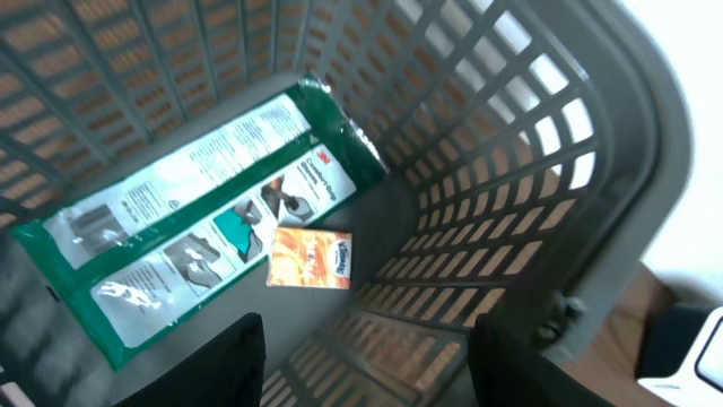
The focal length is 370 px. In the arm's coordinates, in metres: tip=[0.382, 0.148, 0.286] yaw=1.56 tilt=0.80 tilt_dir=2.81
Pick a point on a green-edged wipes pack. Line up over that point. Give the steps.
Green-edged wipes pack: pixel (139, 250)
Where the gripper would land: (274, 318)
Error right in the picture ≈ -0.117 m
Error up in the picture ≈ 0.054 m
Picture right, in the arm's axes = (cos(yaw), sin(yaw)) = (cos(1.56), sin(1.56)) = (0.011, 1.000)
Picture up, in the arm's axes = (-sin(yaw), cos(yaw)) = (-1.000, 0.011)
Move = error right × picture right + error up × picture up = -0.117 × (0.011, 1.000) + 0.054 × (-1.000, 0.011) = (-0.055, -0.116) m
Goal = tip + move = (0.382, 0.148) + (-0.055, -0.116) = (0.327, 0.032) m
Length of the move = √((-0.055)² + (-0.116)²) = 0.128 m
Already lined up (within 0.02 m)? 0.128 ≥ 0.02, so no
